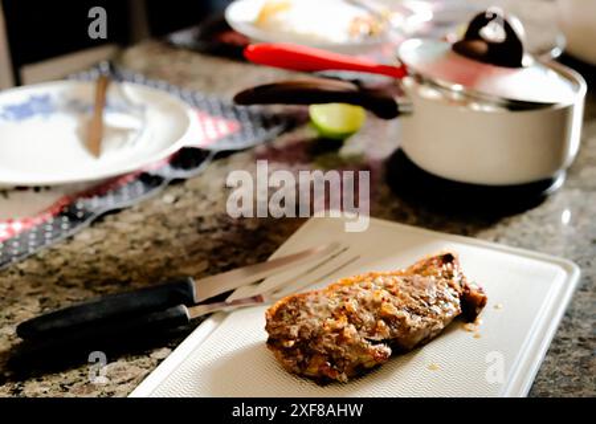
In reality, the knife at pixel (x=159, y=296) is 1.7 cm wide.
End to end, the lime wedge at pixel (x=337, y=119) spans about 5.2 cm.
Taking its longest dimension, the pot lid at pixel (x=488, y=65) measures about 14.9 cm.
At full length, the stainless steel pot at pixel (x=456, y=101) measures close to 27.9 cm.
